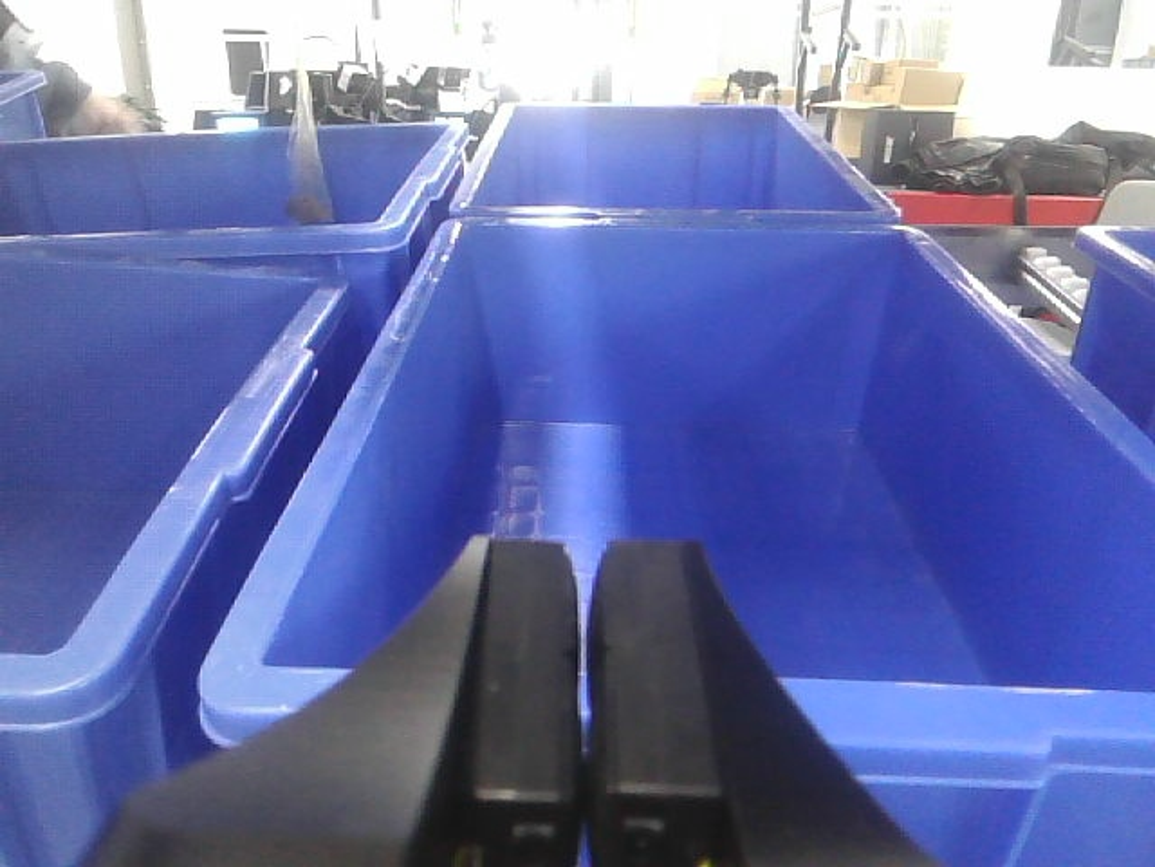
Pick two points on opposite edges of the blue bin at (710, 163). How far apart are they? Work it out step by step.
Real size ≈ 34.0 cm
Endpoints: (474, 158), (850, 166)
Size in pixels = √((850 - 474)² + (166 - 158)²) = 376 px
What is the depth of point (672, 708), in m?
0.081
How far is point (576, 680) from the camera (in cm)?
9.1
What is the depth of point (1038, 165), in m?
2.417
